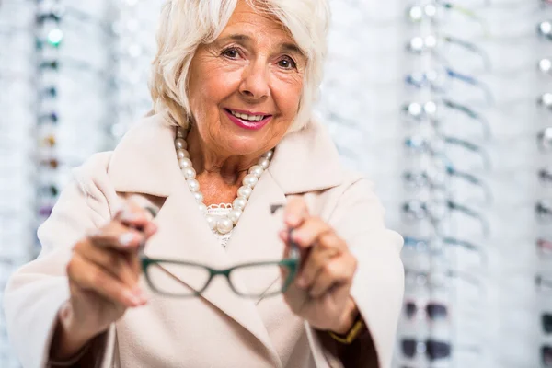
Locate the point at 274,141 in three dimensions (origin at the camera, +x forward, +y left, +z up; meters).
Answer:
(1.36, 0.00, 0.09)

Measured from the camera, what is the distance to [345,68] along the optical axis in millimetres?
3047

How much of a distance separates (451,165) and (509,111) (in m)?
0.41

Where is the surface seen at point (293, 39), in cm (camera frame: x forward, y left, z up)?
(128, -4, 30)

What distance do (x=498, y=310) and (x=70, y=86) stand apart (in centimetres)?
239

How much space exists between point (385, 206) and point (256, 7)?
1.97m

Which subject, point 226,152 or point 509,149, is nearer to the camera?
point 226,152

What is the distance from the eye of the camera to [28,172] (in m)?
3.07

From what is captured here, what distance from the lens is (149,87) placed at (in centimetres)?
151

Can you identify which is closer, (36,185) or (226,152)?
(226,152)

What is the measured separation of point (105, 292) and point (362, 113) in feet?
7.97

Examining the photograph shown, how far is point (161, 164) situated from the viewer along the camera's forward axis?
136 centimetres

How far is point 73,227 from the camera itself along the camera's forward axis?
1.24 metres

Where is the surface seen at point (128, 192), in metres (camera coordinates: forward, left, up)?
(1.33, 0.32, -0.02)

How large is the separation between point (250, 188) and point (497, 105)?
201 centimetres

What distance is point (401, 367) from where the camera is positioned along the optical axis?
2.83 m

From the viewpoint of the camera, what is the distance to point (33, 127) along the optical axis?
3.01m

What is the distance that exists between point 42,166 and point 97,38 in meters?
0.76

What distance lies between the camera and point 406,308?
2789mm

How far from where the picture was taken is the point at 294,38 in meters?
1.26
